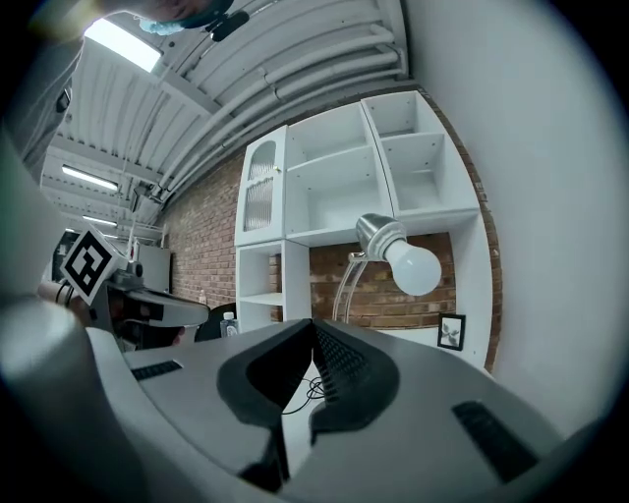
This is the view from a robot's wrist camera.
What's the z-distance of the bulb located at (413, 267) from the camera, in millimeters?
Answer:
124 mm
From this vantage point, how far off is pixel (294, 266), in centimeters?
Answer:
62.2 cm
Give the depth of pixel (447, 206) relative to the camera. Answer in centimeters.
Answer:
35.0 cm
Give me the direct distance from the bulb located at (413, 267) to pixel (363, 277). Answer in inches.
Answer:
24.9 in
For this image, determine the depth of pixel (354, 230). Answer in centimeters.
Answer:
50.0 cm
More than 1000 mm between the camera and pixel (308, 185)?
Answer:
no
